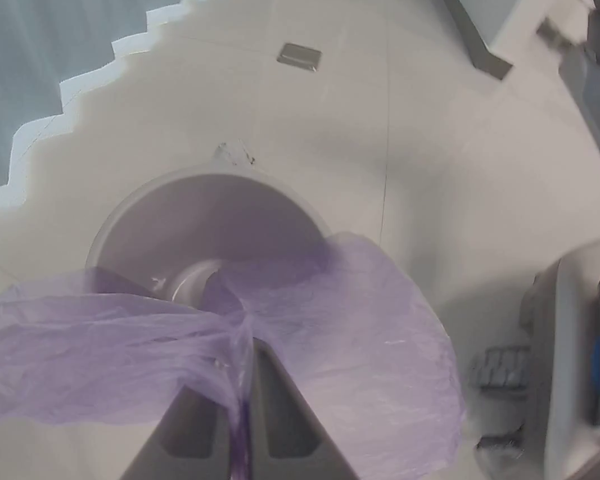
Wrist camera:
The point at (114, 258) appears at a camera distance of 25.5 cm.
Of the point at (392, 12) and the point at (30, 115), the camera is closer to the point at (30, 115).
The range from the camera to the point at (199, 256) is 41.7 cm.
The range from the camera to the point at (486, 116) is 83.0 cm.
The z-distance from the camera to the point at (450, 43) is 100.5 cm.
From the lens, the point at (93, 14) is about 43.8 cm away.
